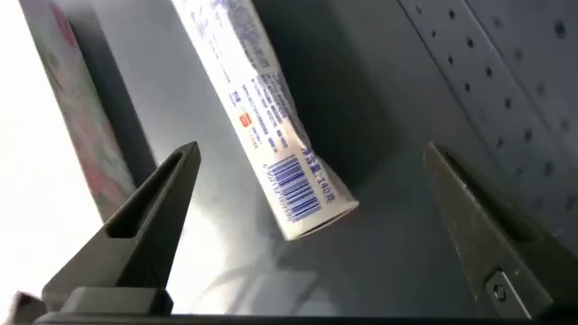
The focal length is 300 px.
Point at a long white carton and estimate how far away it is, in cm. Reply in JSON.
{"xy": [310, 199], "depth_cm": 15.4}
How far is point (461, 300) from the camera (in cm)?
21.6
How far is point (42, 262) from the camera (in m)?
0.152
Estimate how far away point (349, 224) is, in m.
0.220
